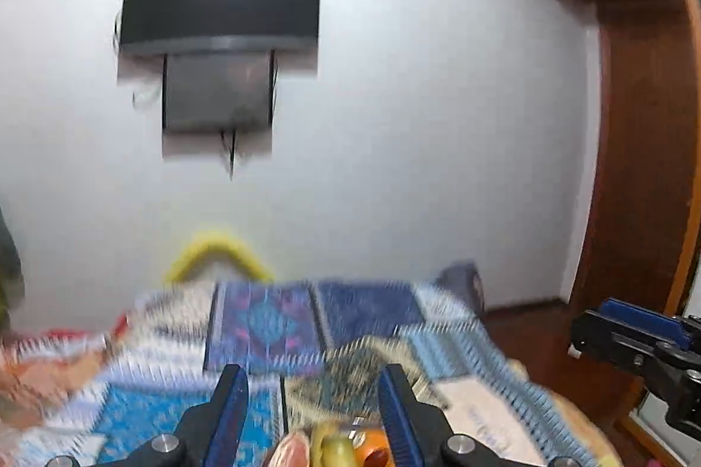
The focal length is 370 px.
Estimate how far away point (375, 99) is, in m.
1.337
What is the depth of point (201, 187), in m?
1.312
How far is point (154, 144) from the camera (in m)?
1.203
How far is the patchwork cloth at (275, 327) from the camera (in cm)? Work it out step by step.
Actual size ≈ 20.1 cm
Edges: (210, 325), (319, 330)
Apparent size = √((319 - 210)² + (330 - 325)²) = 109 px
Distance = focal length × actual size / apparent size = 370 × 20.1 / 109 = 68.2 cm
